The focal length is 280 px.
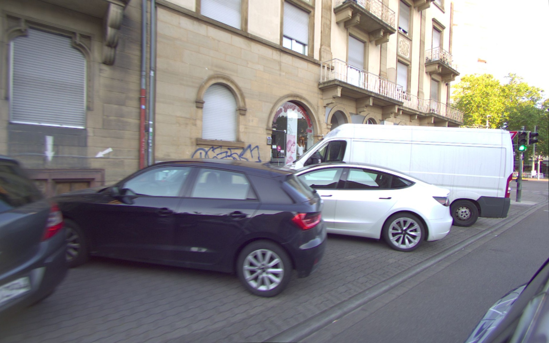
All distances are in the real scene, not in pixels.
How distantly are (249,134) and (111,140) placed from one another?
4.42m

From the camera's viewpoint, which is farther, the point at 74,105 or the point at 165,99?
the point at 165,99

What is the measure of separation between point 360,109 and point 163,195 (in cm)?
1263

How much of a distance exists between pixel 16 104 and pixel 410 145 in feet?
30.4

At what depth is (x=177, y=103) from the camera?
8464 mm

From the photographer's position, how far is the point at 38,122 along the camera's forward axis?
6599 millimetres

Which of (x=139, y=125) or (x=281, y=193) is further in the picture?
(x=139, y=125)

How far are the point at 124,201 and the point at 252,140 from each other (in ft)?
23.2

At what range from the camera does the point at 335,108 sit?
13.2 m

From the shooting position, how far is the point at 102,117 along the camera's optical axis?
7223 mm

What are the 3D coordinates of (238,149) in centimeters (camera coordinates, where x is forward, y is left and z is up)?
(988, 113, 61)

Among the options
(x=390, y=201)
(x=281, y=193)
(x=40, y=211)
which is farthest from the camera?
(x=390, y=201)

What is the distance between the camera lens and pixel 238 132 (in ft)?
32.6

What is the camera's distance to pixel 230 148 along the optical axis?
9.66 metres

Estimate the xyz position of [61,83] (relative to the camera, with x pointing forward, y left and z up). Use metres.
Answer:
(6.88, 5.08, 1.99)

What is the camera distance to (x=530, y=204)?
1110 centimetres

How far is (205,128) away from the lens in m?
9.28

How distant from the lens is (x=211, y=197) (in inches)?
128

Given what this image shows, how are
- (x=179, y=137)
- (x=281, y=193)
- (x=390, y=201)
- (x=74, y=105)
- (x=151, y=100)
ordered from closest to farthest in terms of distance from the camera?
(x=281, y=193) < (x=390, y=201) < (x=74, y=105) < (x=151, y=100) < (x=179, y=137)

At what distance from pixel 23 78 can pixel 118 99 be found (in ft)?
6.26

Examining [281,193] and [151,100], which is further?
[151,100]

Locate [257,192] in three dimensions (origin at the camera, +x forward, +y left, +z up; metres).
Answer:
(3.24, 0.16, -0.27)

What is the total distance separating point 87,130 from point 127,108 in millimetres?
1098
